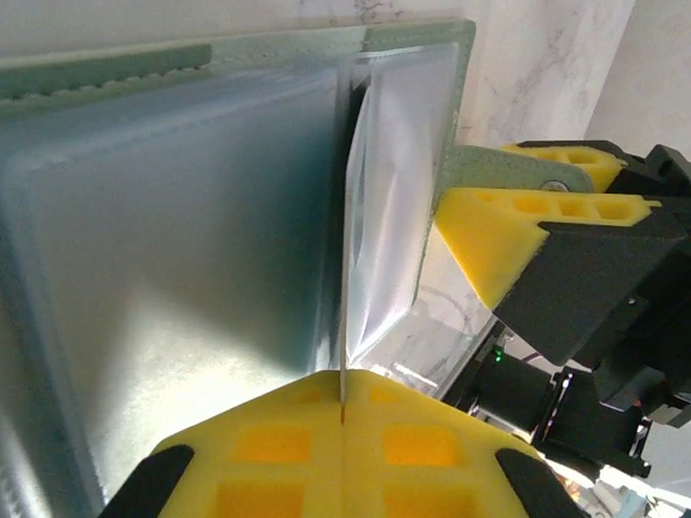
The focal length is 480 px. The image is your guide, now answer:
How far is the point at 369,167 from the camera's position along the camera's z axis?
0.115 meters

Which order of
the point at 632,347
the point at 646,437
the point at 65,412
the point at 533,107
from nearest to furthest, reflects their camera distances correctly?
the point at 65,412
the point at 632,347
the point at 533,107
the point at 646,437

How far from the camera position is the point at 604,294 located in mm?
140

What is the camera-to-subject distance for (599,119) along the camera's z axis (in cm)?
60.7

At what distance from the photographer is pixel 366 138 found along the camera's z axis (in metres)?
0.109

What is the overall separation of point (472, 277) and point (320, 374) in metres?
0.087

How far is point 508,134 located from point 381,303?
0.433ft

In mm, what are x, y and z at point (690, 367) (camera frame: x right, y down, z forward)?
(102, 32, 141)

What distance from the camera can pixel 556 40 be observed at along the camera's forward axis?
0.249 meters

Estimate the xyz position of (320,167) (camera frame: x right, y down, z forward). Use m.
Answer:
(-0.005, -0.019, 0.100)

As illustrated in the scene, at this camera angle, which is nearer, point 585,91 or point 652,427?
point 652,427

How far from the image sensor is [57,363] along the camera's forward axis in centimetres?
6.5

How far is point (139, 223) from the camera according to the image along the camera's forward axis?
2.65 inches

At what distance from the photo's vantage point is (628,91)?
57.8cm

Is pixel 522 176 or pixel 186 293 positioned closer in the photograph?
pixel 186 293

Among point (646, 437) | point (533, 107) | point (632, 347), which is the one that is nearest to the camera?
point (632, 347)

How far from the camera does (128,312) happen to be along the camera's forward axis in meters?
0.072

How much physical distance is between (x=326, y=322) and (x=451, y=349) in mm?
217

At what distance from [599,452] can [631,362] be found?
27.9 cm

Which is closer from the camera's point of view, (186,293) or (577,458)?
(186,293)

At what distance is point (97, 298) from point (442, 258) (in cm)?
17.4

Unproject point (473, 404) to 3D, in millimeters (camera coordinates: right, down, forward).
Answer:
(120, 136, 445)

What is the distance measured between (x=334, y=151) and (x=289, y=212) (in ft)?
0.058
